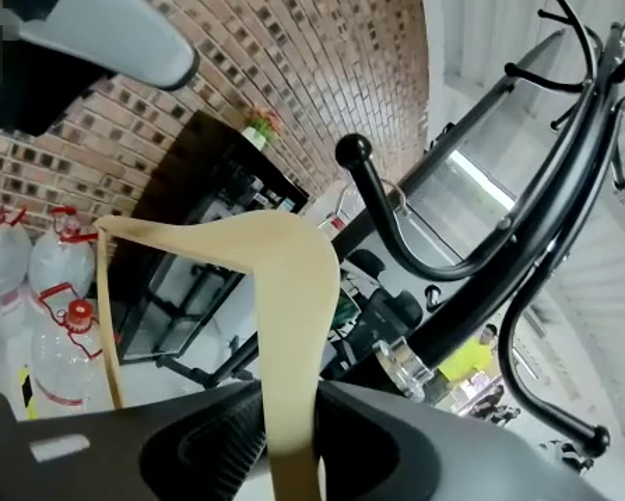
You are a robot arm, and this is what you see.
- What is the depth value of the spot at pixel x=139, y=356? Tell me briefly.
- Roughly 0.638 meters from the viewpoint.
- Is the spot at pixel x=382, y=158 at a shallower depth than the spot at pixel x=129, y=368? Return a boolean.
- False
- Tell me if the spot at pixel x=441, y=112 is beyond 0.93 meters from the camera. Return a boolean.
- True
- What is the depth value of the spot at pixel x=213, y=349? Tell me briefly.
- It's about 1.071 meters away.
